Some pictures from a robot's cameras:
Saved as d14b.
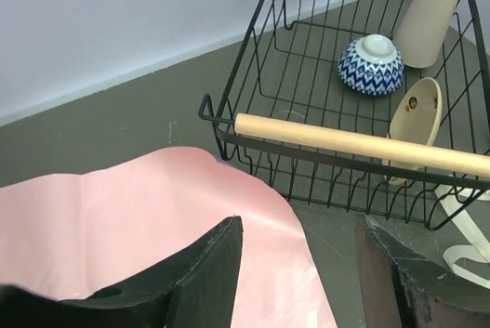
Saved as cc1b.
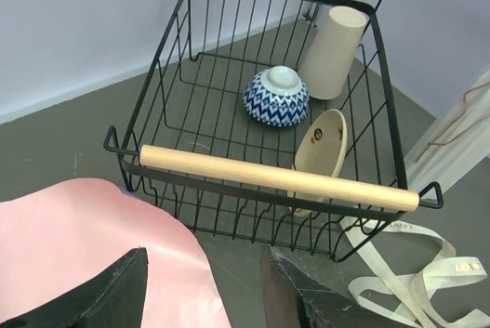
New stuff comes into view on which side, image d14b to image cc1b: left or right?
Right
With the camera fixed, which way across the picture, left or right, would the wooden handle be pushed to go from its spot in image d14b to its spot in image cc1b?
Left
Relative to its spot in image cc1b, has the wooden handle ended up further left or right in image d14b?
Right
